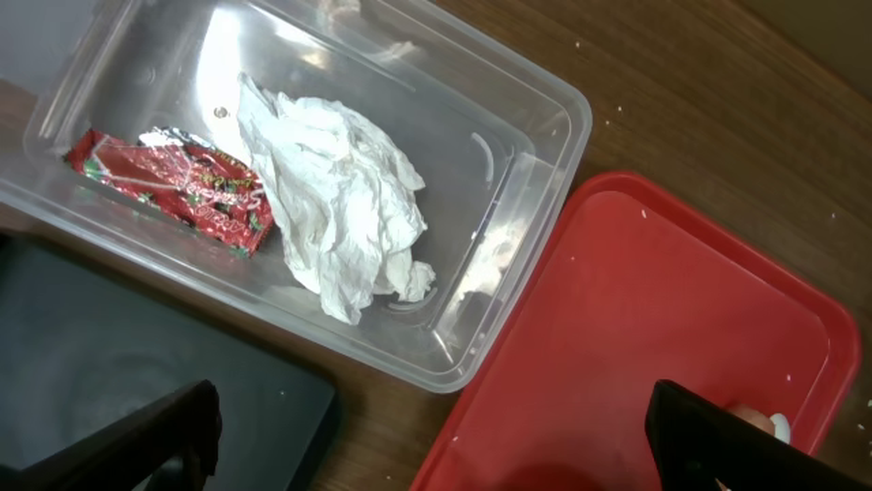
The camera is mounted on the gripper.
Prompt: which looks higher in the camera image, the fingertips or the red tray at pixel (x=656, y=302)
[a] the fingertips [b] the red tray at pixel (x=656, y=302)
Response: b

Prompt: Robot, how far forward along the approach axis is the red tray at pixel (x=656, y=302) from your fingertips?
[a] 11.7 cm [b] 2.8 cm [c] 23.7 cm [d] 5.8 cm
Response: c

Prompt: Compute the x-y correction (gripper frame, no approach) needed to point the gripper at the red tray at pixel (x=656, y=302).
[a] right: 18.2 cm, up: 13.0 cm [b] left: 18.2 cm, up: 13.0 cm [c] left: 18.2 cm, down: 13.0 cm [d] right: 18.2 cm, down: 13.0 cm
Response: d

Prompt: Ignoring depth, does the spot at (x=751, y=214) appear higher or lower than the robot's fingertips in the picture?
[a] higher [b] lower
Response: a

